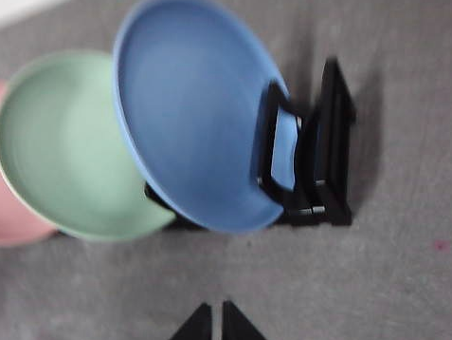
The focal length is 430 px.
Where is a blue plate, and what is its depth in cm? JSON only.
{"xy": [193, 70], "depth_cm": 35.5}
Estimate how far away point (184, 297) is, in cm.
40.9
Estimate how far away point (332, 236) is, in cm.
36.8
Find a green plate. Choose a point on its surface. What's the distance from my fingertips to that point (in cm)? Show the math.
Where the fingertips would meet: pixel (218, 317), depth: about 12.3 cm
Green plate: pixel (65, 160), depth: about 42.2 cm
Forward = object depth - fingertip depth = 42.2 - 12.3 = 29.9 cm
Right of the fingertips: about -14.8 cm
Down from the fingertips: about -8.2 cm
Total distance = sqrt(forward^2 + right^2 + down^2) = sqrt(29.9^2 + (-14.8)^2 + (-8.2)^2) = 34.4 cm
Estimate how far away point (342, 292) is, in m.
0.344
